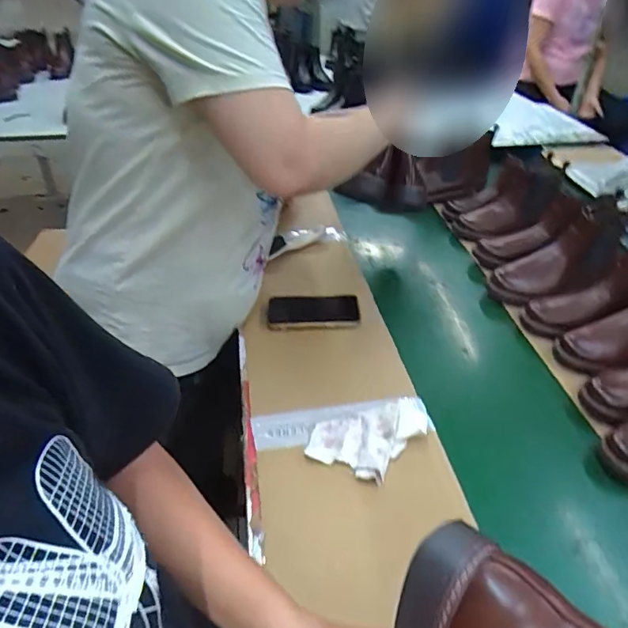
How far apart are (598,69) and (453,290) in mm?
1549

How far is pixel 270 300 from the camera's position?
2.838 ft

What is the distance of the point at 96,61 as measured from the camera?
0.573 metres

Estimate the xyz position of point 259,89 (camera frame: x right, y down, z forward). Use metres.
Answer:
(-0.063, -0.255, 0.547)

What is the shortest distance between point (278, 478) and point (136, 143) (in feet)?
1.504

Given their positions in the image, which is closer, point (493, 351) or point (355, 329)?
point (355, 329)

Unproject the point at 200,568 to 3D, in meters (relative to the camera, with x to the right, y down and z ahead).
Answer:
(-0.089, 0.198, 0.374)

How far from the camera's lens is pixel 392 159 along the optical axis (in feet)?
2.579

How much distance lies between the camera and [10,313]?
0.233 meters

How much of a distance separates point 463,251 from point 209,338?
0.615 metres

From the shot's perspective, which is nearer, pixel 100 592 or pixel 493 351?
pixel 100 592

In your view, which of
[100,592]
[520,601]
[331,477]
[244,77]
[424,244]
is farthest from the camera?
[424,244]

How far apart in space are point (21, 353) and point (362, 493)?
1.491 ft

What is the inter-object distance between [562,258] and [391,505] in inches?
23.13

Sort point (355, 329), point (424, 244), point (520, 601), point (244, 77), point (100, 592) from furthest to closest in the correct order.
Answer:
point (424, 244) > point (355, 329) > point (244, 77) > point (520, 601) > point (100, 592)

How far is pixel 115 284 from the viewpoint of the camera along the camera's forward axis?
25.42 inches

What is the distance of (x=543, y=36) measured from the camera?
6.723 ft

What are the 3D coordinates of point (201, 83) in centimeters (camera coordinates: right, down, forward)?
(-12.5, -25.7, 53.4)

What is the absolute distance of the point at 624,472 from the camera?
62.4 cm

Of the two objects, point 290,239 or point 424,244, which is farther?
point 424,244

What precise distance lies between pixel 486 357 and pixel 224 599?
68.7cm

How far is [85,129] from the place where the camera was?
0.606m

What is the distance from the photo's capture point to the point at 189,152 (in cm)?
63.7
